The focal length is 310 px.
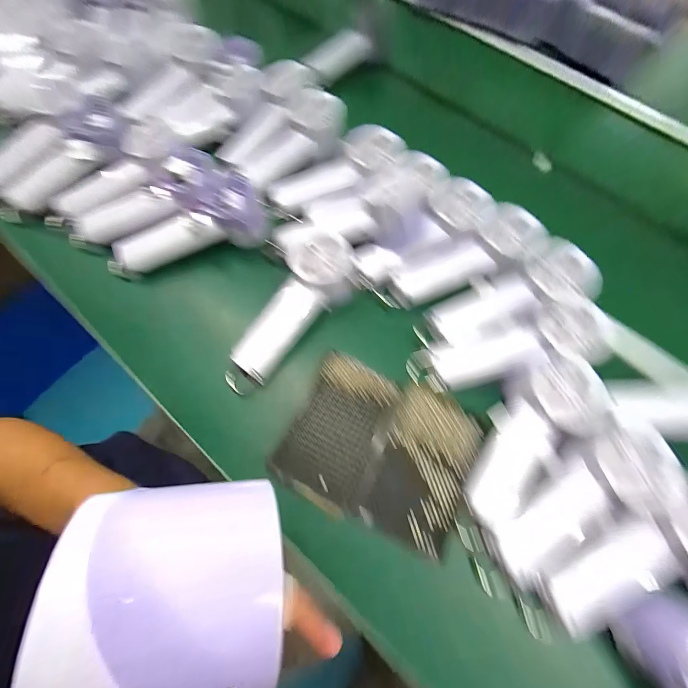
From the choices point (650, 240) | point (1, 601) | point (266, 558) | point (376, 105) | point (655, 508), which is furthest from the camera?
point (376, 105)

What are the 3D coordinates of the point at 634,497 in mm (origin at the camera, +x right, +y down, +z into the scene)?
(252, 133, 266)

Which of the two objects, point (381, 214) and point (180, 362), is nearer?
point (381, 214)

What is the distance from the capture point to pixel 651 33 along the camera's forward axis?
56.2cm

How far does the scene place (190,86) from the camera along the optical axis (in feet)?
1.460

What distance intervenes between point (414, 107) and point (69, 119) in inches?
24.27

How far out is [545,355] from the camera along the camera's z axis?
30.8 cm

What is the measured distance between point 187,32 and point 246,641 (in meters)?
0.664

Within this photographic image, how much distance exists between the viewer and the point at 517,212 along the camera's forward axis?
0.356 meters

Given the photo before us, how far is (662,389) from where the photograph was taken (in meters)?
0.317

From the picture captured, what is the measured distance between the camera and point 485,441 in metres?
0.306

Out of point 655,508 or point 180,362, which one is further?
point 180,362

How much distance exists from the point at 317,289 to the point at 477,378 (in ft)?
0.636

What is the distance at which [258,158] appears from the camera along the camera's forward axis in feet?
1.422

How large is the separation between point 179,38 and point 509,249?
0.553 metres

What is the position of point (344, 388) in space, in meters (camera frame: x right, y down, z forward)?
(0.000, 0.048, 0.327)

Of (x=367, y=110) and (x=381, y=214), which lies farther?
(x=367, y=110)

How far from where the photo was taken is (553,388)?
29.6cm

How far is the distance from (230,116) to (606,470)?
62.3cm

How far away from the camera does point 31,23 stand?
48.9cm

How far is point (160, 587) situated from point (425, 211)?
0.387 metres

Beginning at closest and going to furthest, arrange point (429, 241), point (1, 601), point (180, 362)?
point (1, 601) → point (429, 241) → point (180, 362)

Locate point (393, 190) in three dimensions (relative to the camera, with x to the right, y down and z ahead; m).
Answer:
(0.057, -0.176, 0.351)
